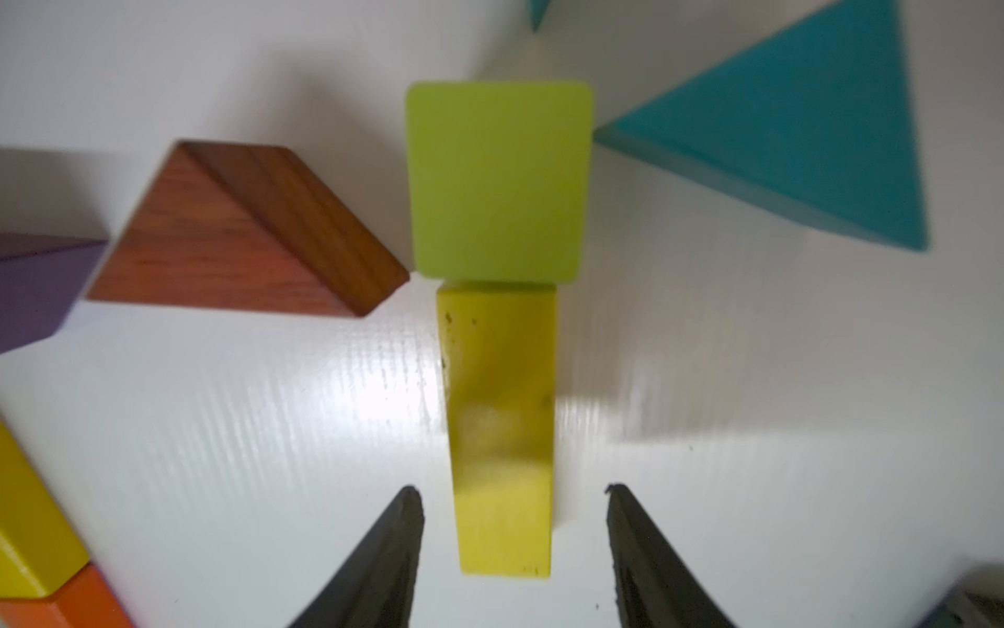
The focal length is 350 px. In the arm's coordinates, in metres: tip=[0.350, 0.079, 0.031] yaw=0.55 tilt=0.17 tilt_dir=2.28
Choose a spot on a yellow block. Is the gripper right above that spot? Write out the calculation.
Yellow block: pixel (497, 319)
Where the gripper would land: (512, 500)
Error right in the image ≈ -0.003 m
Error up in the image ≈ 0.050 m
Image right, in the arm's axes = (cos(yaw), sin(yaw)) = (cos(0.55), sin(0.55)) = (0.853, 0.523)
Image up, in the arm's axes = (-sin(yaw), cos(yaw)) = (-0.523, 0.853)
Move = error right × image right + error up × image up = -0.003 × (0.853, 0.523) + 0.050 × (-0.523, 0.853) = (-0.029, 0.041) m
New position = tip + move = (0.350, 0.079) + (-0.029, 0.041) = (0.321, 0.120) m
Length of the move = √((-0.029)² + 0.041²) = 0.050 m
Lined up (within 0.02 m)? 0.050 ≥ 0.02, so no
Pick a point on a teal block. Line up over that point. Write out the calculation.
Teal block: pixel (789, 127)
Where the gripper would land: (512, 500)
Error right in the image ≈ 0.048 m
Error up in the image ≈ 0.086 m
Image right, in the arm's axes = (cos(yaw), sin(yaw)) = (cos(0.55), sin(0.55)) = (0.853, 0.523)
Image up, in the arm's axes = (-sin(yaw), cos(yaw)) = (-0.523, 0.853)
Move = error right × image right + error up × image up = 0.048 × (0.853, 0.523) + 0.086 × (-0.523, 0.853) = (-0.004, 0.098) m
New position = tip + move = (0.350, 0.079) + (-0.004, 0.098) = (0.346, 0.177) m
Length of the move = √((-0.004)² + 0.098²) = 0.098 m
Lined up before the move (within 0.02 m)? 0.098 ≥ 0.02, so no
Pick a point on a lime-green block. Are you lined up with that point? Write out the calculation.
Lime-green block: pixel (500, 140)
Where the gripper would land: (512, 500)
Error right in the image ≈ -0.003 m
Error up in the image ≈ 0.084 m
Image right, in the arm's axes = (cos(yaw), sin(yaw)) = (cos(0.55), sin(0.55)) = (0.853, 0.523)
Image up, in the arm's axes = (-sin(yaw), cos(yaw)) = (-0.523, 0.853)
Move = error right × image right + error up × image up = -0.003 × (0.853, 0.523) + 0.084 × (-0.523, 0.853) = (-0.046, 0.070) m
New position = tip + move = (0.350, 0.079) + (-0.046, 0.070) = (0.304, 0.149) m
Length of the move = √((-0.046)² + 0.070²) = 0.084 m
Lined up (within 0.02 m)? 0.084 ≥ 0.02, so no
